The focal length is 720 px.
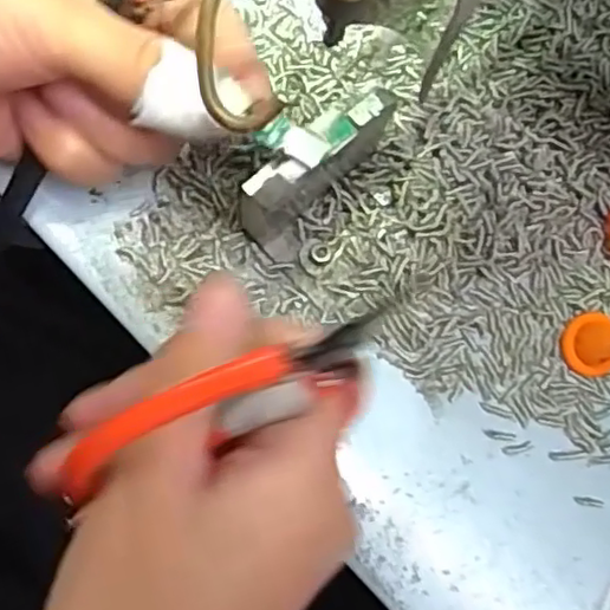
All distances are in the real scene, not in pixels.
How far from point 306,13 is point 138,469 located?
0.17m

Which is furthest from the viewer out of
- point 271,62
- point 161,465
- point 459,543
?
point 271,62

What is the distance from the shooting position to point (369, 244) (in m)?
0.23

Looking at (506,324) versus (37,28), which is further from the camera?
(506,324)

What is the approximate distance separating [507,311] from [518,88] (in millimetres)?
77

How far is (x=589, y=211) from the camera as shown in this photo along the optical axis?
9.48 inches

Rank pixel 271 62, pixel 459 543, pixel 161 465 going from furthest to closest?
pixel 271 62 → pixel 459 543 → pixel 161 465

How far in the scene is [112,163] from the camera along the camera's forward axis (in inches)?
8.17

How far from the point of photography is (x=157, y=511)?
0.16m

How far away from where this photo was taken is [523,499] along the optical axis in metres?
0.22

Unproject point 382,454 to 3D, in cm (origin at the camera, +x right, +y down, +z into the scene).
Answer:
(2.4, 4.6, 22.2)

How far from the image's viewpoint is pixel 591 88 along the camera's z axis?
24.9cm

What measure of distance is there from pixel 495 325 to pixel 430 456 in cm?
4.7

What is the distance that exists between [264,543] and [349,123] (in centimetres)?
11.0

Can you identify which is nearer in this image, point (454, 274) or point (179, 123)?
point (179, 123)

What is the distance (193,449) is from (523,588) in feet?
0.38

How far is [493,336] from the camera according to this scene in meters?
0.23

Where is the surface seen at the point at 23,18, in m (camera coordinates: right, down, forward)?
(-0.066, -0.067, 0.167)

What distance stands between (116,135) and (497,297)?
0.418ft

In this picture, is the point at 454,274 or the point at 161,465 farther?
the point at 454,274

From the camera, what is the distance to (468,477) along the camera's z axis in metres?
0.22

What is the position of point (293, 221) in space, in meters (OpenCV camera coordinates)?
(-0.004, -0.027, 0.229)

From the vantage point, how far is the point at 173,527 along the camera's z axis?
159mm
